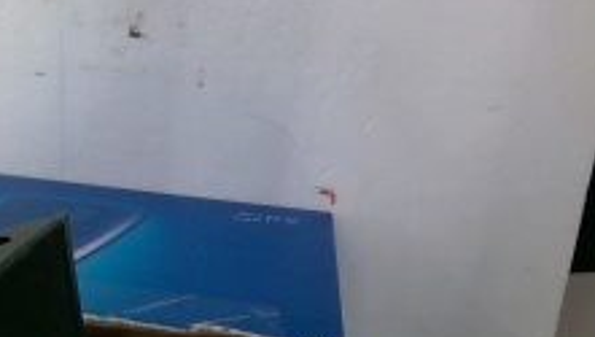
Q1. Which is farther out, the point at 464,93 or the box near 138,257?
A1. The point at 464,93.

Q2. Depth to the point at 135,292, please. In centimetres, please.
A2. 19.2 centimetres.

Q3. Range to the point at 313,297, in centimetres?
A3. 20.8 centimetres.

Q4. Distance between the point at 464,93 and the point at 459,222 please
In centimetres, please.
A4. 7.3 centimetres.

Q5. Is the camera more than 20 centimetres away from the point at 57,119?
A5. Yes.

